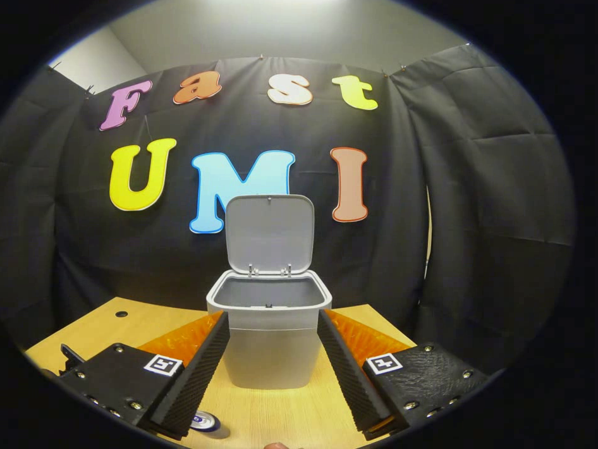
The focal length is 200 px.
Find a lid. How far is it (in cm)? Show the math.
Location: (269, 219)
Endpoints: (225, 234), (313, 234)
Span in pixels = 313 - 225 = 88 px
Physical span ≈ 19.1 cm
Distance = focal length × physical span / span in pixels = 200 × 19.1 / 88 = 43.4 cm
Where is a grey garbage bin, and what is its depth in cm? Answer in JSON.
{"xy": [272, 295], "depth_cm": 45.2}
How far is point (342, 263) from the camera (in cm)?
71.4
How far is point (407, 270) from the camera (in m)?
0.676
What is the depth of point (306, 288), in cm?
44.2
